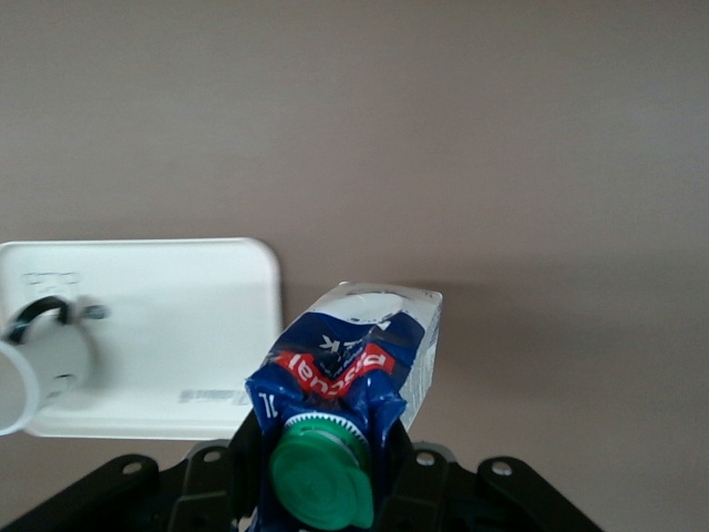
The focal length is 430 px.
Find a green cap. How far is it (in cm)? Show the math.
Pixel: (318, 466)
Edges: (271, 475), (368, 468)
Size in the image = √((368 − 271)² + (475 − 468)²) = 97 px
True size ≈ 2.8 cm
Depth = focal length × true size / size in the image = 430 × 2.8 / 97 = 12.4 cm
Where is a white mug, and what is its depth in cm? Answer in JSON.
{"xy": [45, 357], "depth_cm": 40.3}
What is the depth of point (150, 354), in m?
0.462
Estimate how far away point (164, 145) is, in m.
0.423
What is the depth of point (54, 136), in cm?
42.8
